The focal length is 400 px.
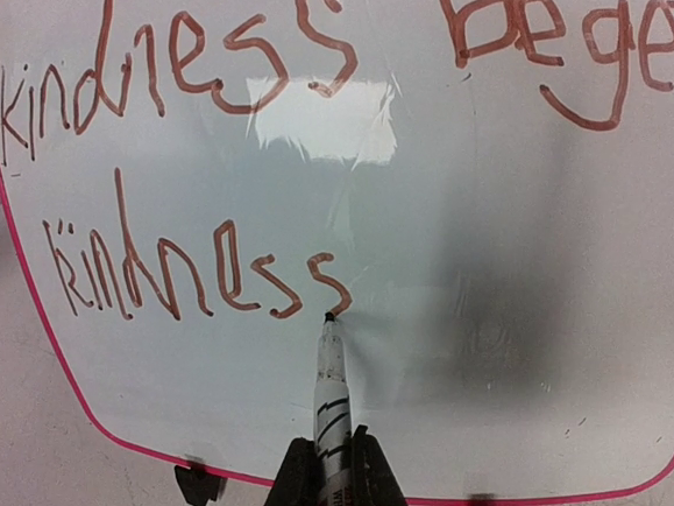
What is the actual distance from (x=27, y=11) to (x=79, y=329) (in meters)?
0.159

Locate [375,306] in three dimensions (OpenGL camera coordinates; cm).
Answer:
(1.3, -1.8, -13.4)

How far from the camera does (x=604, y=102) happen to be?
0.301 feet

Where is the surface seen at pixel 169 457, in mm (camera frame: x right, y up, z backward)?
(-101, -123, -206)

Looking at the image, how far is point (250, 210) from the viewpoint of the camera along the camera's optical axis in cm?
13.0

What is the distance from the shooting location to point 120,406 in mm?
197

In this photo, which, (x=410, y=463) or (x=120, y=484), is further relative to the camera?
(x=120, y=484)

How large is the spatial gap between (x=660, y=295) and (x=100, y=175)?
0.701 feet

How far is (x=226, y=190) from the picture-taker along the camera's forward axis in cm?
12.9

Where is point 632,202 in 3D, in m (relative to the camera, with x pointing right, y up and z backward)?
(0.091, 0.016, -0.100)

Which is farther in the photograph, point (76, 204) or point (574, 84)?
point (76, 204)

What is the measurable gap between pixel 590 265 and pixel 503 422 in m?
0.073

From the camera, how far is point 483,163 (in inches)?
4.24

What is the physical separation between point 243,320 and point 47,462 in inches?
10.70

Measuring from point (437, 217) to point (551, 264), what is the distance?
0.040 metres

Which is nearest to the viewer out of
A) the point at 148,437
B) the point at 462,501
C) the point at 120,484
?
the point at 462,501

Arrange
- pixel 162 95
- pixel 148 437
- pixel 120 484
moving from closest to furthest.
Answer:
pixel 162 95, pixel 148 437, pixel 120 484

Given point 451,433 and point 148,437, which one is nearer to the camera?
point 451,433

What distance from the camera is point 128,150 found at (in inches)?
5.16

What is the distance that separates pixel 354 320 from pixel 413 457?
0.077m

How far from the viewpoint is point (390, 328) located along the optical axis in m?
0.136

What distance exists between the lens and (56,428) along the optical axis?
260mm

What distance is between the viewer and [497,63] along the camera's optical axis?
0.096m
